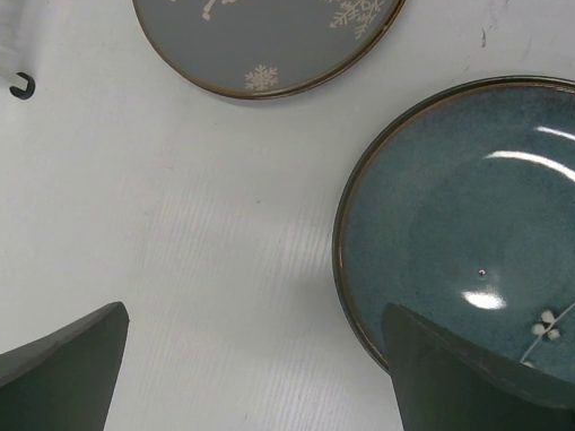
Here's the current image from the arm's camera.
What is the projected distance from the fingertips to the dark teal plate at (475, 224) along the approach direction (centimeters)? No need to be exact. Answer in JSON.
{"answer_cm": 13}
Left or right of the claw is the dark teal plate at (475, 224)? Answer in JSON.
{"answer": "right"}
